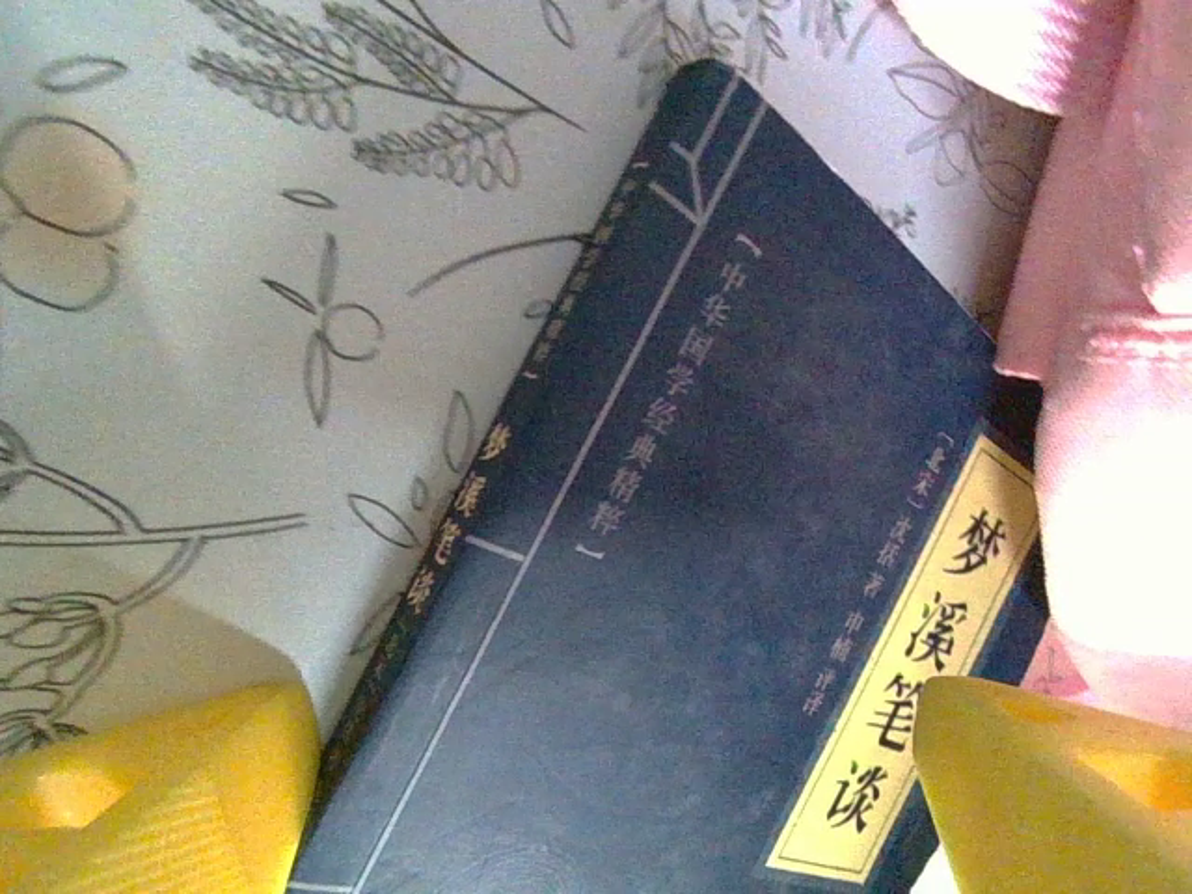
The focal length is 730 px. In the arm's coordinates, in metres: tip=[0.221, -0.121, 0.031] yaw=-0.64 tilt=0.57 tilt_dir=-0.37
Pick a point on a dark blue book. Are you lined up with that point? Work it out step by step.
Dark blue book: pixel (708, 559)
Going straight down, the gripper lands at: (574, 671)
Error right in the picture ≈ 0.022 m
Error up in the picture ≈ 0.012 m
Picture right, in the arm's axes = (cos(yaw), sin(yaw)) = (cos(-0.64), sin(-0.64)) = (0.802, -0.597)
Picture up, in the arm's axes = (-sin(yaw), cos(yaw)) = (0.597, 0.802)
Move = error right × picture right + error up × picture up = 0.022 × (0.802, -0.597) + 0.012 × (0.597, 0.802) = (0.025, -0.004) m
Goal = tip + move = (0.221, -0.121) + (0.025, -0.004) = (0.246, -0.125) m
Length of the move = √(0.025² + (-0.004)²) = 0.025 m
Lined up (within 0.02 m)? 0.025 ≥ 0.02, so no
